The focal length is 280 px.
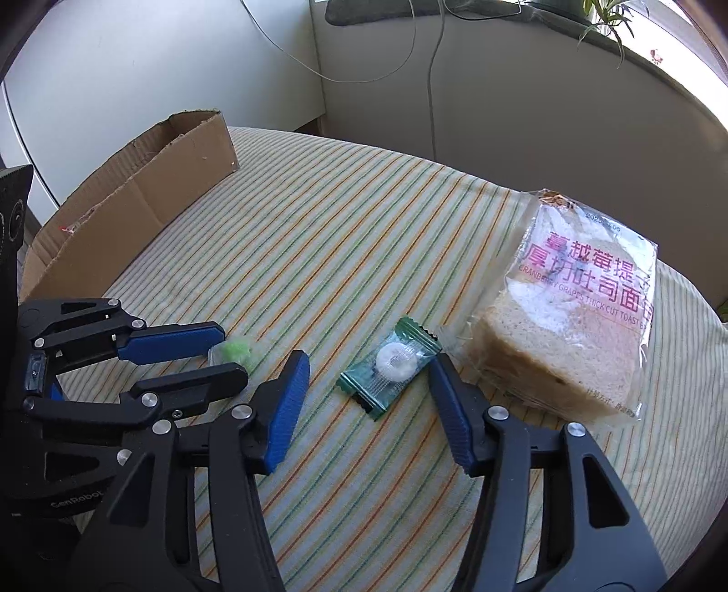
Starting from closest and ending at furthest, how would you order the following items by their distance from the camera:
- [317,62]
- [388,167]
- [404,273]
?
[404,273]
[388,167]
[317,62]

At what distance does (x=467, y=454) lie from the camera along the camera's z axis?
0.065 meters

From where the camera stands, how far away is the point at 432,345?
0.412ft

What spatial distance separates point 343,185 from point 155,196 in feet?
0.520

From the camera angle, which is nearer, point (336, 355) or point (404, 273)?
point (336, 355)

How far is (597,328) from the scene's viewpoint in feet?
0.277

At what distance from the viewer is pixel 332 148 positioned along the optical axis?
0.789ft

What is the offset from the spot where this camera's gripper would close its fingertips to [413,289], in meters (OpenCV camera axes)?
(0.024, -0.036, 0.018)

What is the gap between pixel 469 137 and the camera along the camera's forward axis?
466 millimetres

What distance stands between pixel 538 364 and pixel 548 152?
19.31 inches

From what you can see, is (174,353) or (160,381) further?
(174,353)

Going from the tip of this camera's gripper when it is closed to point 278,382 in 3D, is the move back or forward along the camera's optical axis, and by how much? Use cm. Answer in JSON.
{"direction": "back", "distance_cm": 3.7}

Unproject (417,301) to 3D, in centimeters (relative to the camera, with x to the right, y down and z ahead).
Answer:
(2.6, 0.7, 14.3)

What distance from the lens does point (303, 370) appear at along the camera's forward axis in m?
0.112

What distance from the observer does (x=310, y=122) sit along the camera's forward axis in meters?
0.631

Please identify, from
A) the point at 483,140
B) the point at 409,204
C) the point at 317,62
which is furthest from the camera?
the point at 317,62

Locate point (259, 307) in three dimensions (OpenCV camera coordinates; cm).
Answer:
(-5.9, 1.1, 14.8)

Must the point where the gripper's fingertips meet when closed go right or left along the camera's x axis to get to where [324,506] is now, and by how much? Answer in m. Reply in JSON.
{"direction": "left", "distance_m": 0.018}

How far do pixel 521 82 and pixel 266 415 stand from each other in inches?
21.52

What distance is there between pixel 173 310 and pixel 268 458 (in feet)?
0.444

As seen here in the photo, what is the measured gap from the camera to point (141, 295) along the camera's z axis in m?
0.159

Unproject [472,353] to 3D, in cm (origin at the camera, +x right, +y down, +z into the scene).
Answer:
(4.6, 2.8, 11.3)

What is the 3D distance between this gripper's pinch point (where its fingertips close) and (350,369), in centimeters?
1.1

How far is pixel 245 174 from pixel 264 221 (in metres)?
0.082

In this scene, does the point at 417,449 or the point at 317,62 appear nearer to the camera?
the point at 417,449

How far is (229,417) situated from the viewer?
7.1 centimetres

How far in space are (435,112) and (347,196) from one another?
418 mm
